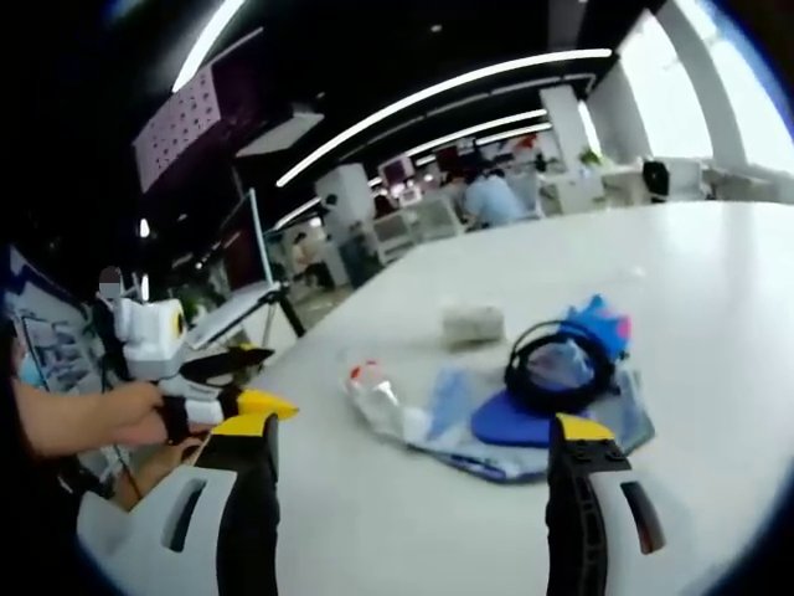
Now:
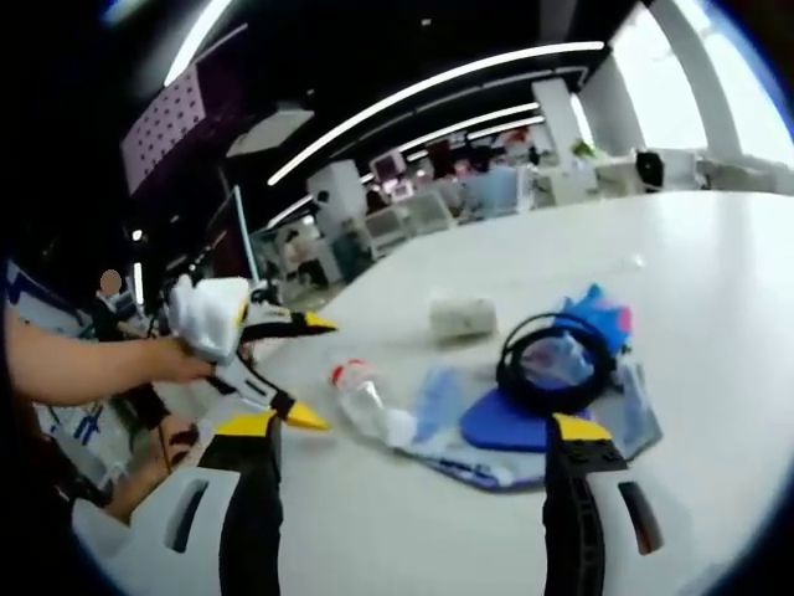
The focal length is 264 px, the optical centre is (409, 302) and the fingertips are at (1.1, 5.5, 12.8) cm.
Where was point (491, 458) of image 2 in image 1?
[499, 453]
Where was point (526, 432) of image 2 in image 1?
[532, 429]
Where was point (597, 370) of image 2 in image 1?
[597, 375]
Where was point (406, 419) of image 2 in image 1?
[420, 417]
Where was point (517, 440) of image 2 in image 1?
[524, 436]
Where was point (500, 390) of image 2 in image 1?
[508, 392]
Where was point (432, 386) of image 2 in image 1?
[444, 388]
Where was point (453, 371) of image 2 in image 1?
[464, 374]
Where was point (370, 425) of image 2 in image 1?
[385, 422]
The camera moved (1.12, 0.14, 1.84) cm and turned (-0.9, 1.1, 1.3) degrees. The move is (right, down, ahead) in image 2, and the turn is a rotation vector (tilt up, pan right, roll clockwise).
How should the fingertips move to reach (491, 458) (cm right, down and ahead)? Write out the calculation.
In image 1: (499, 453)
Lens distortion: large, but it has little effect on this depth
Corrected for the turn = (499, 453) rotated by (0.9, -1.1, -1.3) degrees = (496, 445)
Parallax in y = 445 - 458 = -13 px
Pixels from centre = 445 - 302 = 143 px
Depth = (focal length · move down - pixels from centre · move ahead) / parallax = (264 · 0.14 - 143 · 1.84) / (-13) = (36.96 - 263.12) / (-13) = -226.16 / (-13) = 17.4 cm
Right of the camera ≈ 6.5 cm
Down from the camera ≈ 12.3 cm
From the fingertips = (right, down, depth) - fingertips = (6.5, 12.3, 17.4) - (1.1, 5.5, 12.8) = (5.4, 6.8, 4.6) cm
Would closing now pinch that exact spot? no
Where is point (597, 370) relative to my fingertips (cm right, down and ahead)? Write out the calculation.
In image 1: (597, 375)
Lens distortion: too large to triangulate
Depth ≈ 17.2 cm
Right of the camera ≈ 15.5 cm
Down from the camera ≈ 5.7 cm
From the fingertips = (right, down, depth) - fingertips = (15.5, 5.7, 17.2) - (1.1, 5.5, 12.8) = (14.4, 0.2, 4.4) cm
Would closing now pinch that exact spot? no
